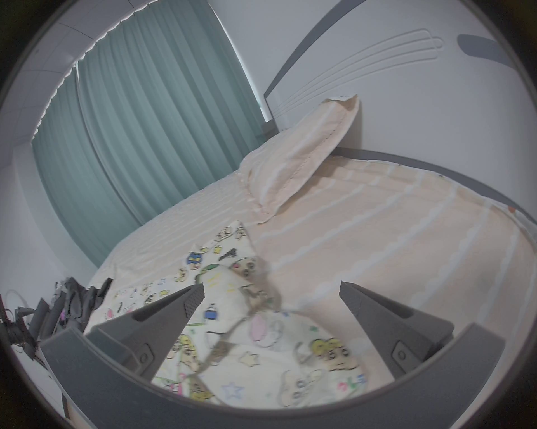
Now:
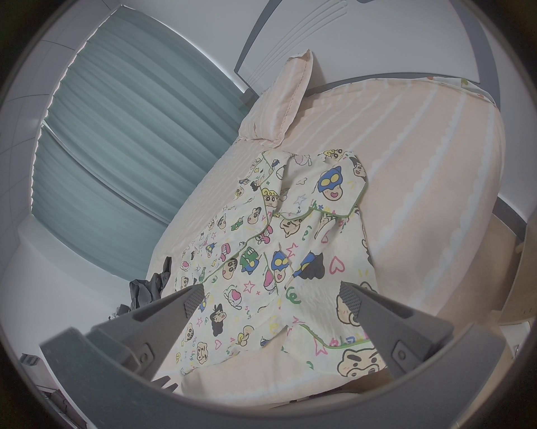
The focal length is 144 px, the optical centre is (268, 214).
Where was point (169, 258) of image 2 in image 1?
[109, 281]
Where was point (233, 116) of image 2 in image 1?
[248, 142]
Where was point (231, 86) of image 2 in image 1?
[256, 110]
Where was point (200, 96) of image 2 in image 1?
[221, 109]
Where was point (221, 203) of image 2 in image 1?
[169, 262]
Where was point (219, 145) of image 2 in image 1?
[221, 167]
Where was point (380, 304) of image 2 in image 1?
on the gripper
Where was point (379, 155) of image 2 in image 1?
hidden
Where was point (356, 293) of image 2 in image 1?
on the gripper
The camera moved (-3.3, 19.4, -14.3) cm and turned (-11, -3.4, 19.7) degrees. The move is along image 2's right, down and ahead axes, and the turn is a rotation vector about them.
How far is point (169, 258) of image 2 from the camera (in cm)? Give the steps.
In image 1: (109, 281)
Lens distortion: too large to triangulate
Depth by eye ≈ 64.1 cm
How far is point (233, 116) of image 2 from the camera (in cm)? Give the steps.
In image 1: (248, 142)
Lens distortion: too large to triangulate
Depth by eye ≈ 136.8 cm
